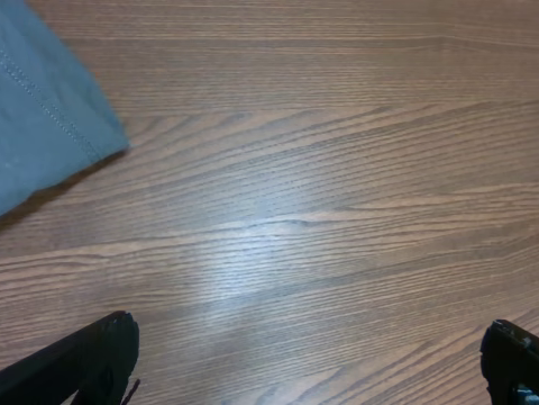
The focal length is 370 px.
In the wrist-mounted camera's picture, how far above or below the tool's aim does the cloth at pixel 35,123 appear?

up 0.3 centimetres

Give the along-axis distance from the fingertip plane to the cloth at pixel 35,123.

21.3 centimetres

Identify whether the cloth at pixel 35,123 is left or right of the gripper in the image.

left

